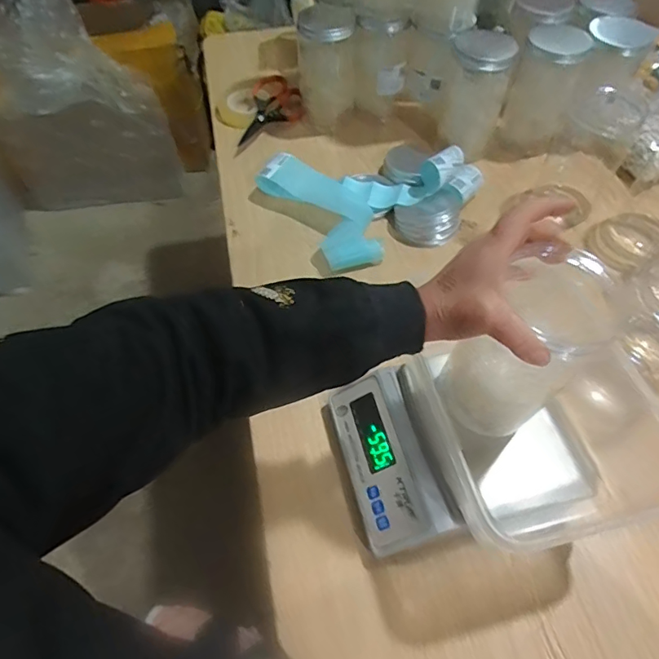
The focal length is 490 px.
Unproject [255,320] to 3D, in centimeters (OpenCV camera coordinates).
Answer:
(-5.2, -0.7, 34.2)

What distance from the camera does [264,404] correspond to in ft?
1.18

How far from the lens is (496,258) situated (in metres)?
0.35

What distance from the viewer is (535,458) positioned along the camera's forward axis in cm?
52.1

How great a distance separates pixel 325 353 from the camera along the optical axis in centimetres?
35.7

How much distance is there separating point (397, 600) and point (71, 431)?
0.40 meters

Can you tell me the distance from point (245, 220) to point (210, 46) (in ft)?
1.82

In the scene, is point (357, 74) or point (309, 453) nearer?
point (309, 453)

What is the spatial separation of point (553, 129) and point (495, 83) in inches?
5.17

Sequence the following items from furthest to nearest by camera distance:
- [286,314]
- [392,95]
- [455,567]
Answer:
[392,95], [455,567], [286,314]

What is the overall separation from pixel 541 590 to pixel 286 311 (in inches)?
15.64

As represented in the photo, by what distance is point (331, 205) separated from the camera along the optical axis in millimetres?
800

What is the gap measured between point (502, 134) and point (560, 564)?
67.6 centimetres

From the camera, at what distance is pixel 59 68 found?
4.727 ft

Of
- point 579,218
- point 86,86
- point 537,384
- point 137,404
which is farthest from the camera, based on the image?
point 86,86

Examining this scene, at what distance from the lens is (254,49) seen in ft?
3.42

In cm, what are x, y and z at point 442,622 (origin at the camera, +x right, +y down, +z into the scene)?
(11.2, 29.0, 48.3)

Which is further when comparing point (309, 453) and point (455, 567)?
point (309, 453)

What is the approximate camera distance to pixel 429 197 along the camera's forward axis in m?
0.76

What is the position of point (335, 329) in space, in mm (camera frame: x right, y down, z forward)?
(4, 0, 355)

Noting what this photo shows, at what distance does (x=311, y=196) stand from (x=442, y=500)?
1.699 ft

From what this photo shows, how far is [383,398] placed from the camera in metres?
0.57
